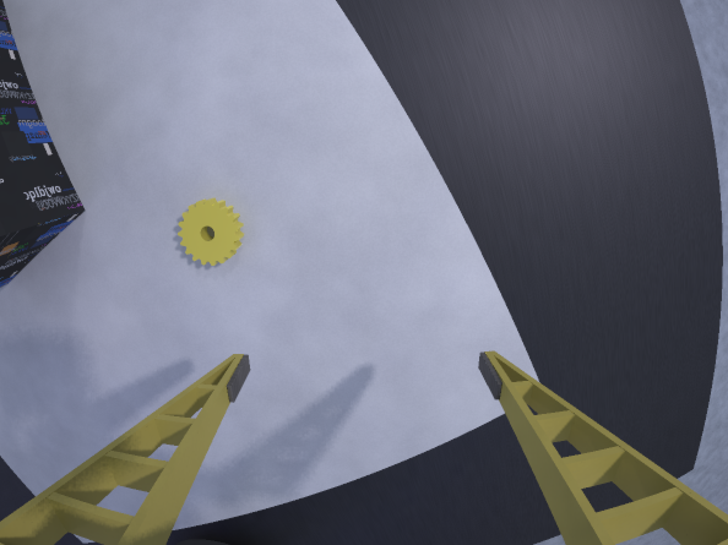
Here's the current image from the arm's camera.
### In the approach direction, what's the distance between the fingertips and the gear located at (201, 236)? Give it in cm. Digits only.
4.8

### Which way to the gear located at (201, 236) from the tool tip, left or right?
left

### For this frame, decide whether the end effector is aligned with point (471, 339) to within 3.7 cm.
nope

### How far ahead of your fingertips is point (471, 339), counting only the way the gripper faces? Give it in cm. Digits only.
5.6

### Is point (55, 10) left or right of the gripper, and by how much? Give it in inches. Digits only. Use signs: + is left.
6.1

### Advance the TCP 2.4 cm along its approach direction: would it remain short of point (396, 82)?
yep

